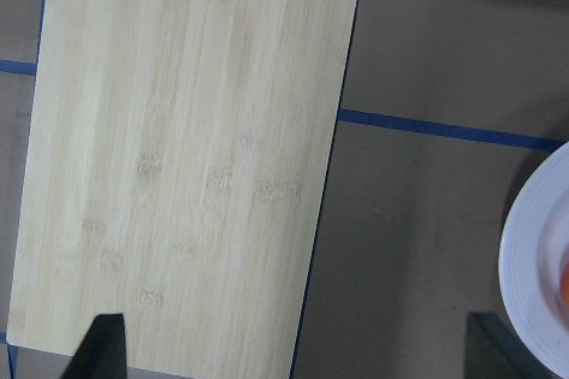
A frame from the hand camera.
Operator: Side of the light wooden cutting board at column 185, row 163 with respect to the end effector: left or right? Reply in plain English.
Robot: With respect to the fingers, the light wooden cutting board at column 185, row 163 is located on the left.
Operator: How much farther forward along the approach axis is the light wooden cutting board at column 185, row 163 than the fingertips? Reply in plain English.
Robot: Depth-wise, along the approach, the light wooden cutting board at column 185, row 163 lies in front of the fingers by 295 millimetres.
